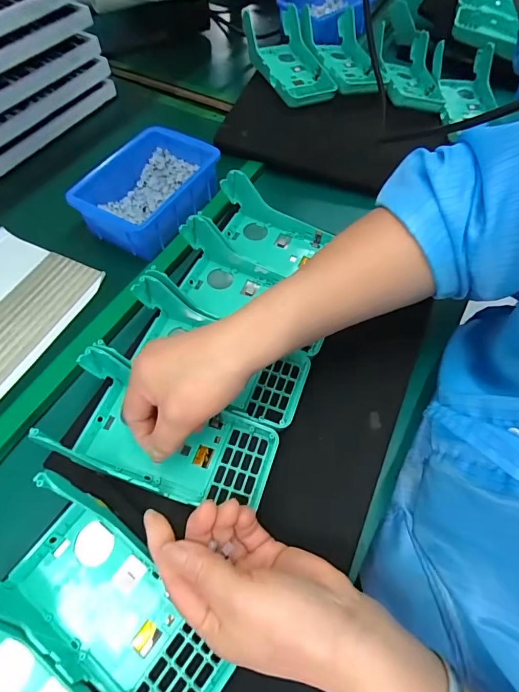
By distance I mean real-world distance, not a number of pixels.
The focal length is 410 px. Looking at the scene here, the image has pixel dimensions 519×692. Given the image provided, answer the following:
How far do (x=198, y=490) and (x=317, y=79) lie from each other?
1.851 feet

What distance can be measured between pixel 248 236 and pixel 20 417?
286 mm

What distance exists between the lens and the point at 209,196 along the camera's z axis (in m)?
0.478

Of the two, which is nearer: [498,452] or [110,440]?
[498,452]

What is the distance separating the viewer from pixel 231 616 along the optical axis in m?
0.220

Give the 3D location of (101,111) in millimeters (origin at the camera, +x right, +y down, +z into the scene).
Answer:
(-225, -334, 581)

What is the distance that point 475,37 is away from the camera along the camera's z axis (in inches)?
24.43

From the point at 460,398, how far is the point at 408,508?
0.128 m

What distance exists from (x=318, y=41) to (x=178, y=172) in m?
0.386

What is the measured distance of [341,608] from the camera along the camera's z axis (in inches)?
8.91

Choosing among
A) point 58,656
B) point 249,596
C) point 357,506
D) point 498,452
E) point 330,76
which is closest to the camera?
point 498,452

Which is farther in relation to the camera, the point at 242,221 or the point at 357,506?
the point at 242,221

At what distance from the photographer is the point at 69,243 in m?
0.442

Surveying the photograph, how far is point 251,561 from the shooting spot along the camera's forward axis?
26.8 centimetres

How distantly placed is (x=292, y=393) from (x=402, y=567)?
176 millimetres

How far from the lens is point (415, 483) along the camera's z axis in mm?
345

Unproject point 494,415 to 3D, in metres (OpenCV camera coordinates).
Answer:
(0.129, 0.038, 0.223)

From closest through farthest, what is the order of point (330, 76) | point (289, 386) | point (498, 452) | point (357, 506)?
point (498, 452)
point (357, 506)
point (289, 386)
point (330, 76)

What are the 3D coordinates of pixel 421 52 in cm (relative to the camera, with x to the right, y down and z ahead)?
(25.7, -46.6, 63.4)

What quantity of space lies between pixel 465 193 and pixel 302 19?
537mm

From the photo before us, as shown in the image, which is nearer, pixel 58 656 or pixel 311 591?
pixel 311 591

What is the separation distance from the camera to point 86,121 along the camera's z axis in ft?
1.820

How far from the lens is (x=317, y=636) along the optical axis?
0.211m
